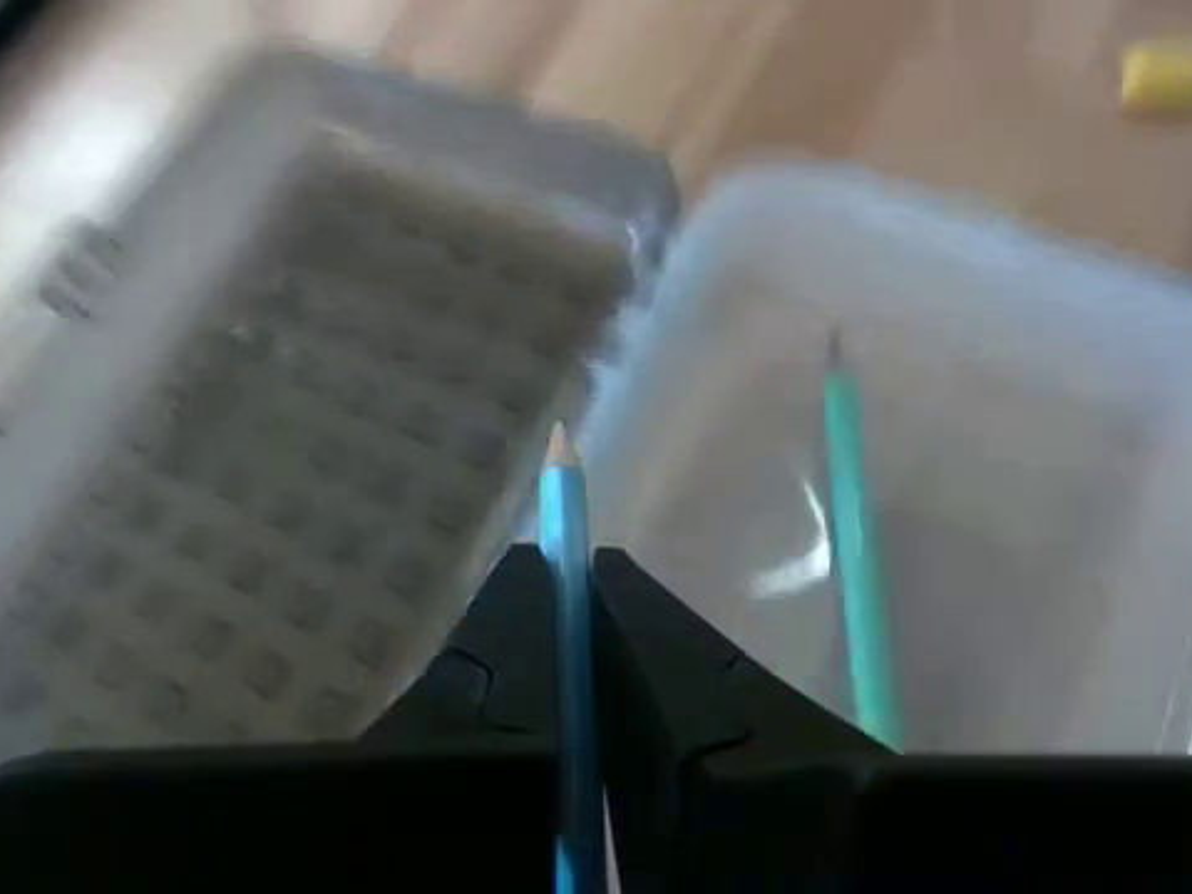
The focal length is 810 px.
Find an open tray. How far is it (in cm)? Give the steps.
Location: (1004, 547)
Edge pixels: (903, 711), (1057, 244)
Span in the image = sqrt((1057 - 903)^2 + (711 - 244)^2) = 492 px
True span: about 9.7 cm
Depth = focal length * true span / span in the image = 810 * 9.7 / 492 = 16.0 cm
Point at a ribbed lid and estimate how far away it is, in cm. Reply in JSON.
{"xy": [249, 448], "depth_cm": 20.4}
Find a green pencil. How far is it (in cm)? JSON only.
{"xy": [855, 559], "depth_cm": 16.8}
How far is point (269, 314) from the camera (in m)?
0.22
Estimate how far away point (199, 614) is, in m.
0.19
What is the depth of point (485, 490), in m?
0.19
